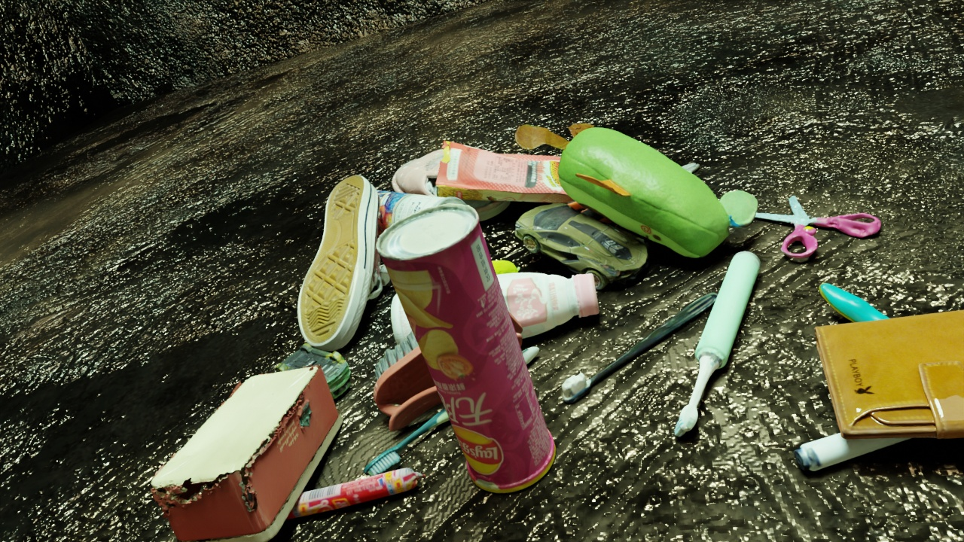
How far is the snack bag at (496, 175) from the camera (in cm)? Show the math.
Edge pixels: (435, 180), (572, 200)
Actual size across the view ≈ 18.1 cm
Size in pixels = √((572 - 435)² + (200 - 180)²) = 138 px
Focal length ≈ 690 px
Distance = focal length · actual size / size in pixels = 690 · 18.1 / 138 = 90.5 cm
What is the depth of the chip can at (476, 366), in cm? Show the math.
Edge pixels: (419, 211), (530, 485)
Actual size across the view ≈ 21.1 cm
Size in pixels = √((530 - 419)² + (485 - 211)²) = 296 px
Distance = focal length · actual size / size in pixels = 690 · 21.1 / 296 = 49.2 cm
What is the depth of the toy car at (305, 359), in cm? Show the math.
Edge pixels: (286, 357), (348, 388)
Actual size across the view ≈ 7.0 cm
Size in pixels = √((348 - 286)² + (388 - 357)²) = 69 px
Distance = focal length · actual size / size in pixels = 690 · 7.0 / 69 = 70.0 cm
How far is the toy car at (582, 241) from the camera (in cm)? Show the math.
Edge pixels: (524, 213), (636, 273)
Actual size across the view ≈ 13.6 cm
Size in pixels = √((636 - 524)² + (273 - 213)²) = 127 px
Distance = focal length · actual size / size in pixels = 690 · 13.6 / 127 = 73.9 cm
